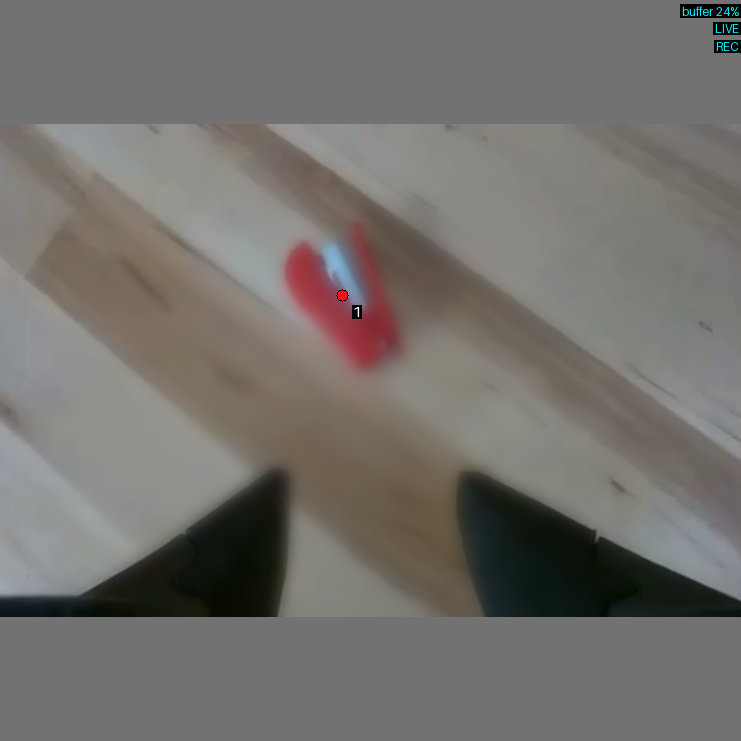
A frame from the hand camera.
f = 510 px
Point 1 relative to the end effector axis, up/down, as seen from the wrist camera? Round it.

4 centimetres up.

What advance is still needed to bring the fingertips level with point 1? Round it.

Roughly 4 centimetres.

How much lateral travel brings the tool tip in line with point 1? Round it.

1 centimetre to the left.

